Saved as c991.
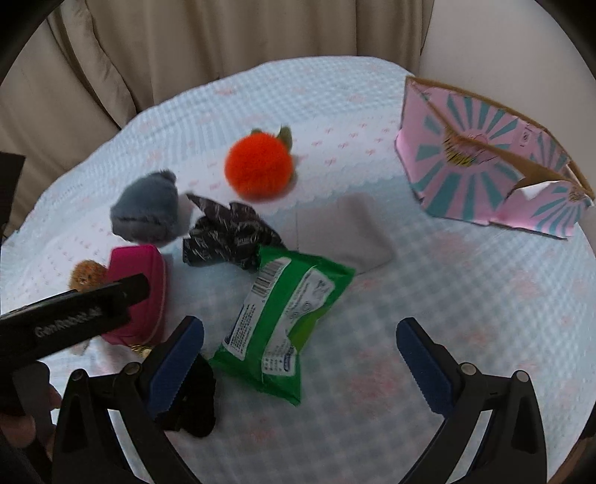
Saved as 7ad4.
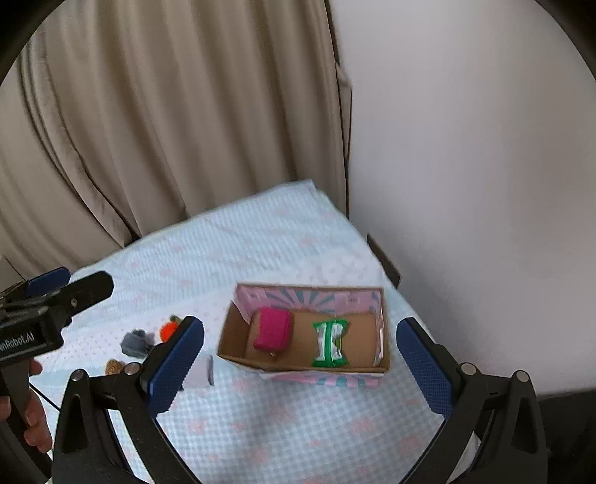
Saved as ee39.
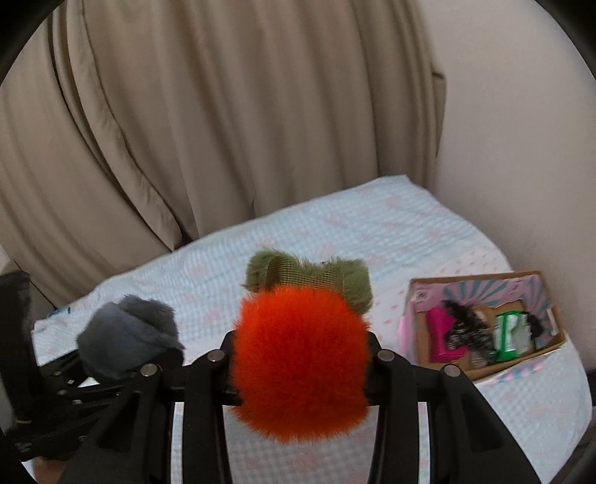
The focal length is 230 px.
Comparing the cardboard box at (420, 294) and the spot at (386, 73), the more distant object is the spot at (386, 73).
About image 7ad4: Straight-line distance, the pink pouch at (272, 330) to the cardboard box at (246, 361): 10.6 cm.
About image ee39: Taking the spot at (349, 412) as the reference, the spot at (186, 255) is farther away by 57.5 cm.
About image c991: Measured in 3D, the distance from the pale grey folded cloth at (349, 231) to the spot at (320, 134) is 17.9 cm.
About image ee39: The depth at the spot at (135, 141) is 55.8 cm.
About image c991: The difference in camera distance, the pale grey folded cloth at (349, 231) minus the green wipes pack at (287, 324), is 7.2 cm.
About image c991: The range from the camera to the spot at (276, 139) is 21.7 cm.
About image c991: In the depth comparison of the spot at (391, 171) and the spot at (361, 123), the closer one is the spot at (391, 171).
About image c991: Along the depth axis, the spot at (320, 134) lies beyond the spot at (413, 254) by 10.9 cm.
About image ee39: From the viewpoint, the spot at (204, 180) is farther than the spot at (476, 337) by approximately 39.5 cm.
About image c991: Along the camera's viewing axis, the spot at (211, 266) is 21.1 cm out.
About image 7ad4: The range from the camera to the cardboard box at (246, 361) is 36.8 cm.
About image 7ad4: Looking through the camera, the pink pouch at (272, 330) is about 46.2 cm away.
